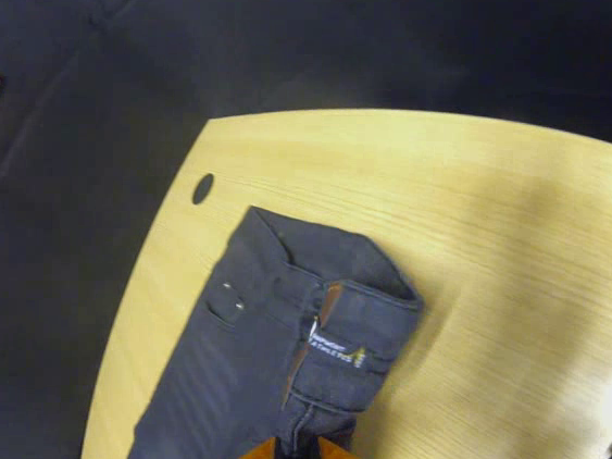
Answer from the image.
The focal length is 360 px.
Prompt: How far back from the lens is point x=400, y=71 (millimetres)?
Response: 603mm

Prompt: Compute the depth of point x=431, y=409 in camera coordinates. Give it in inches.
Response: 6.6in

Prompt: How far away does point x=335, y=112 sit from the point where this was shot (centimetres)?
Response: 35.7cm

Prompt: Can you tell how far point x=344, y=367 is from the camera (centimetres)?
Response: 17.6cm

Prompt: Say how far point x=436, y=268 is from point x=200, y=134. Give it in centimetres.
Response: 52.3cm

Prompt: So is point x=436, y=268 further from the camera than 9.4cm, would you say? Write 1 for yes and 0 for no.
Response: 1

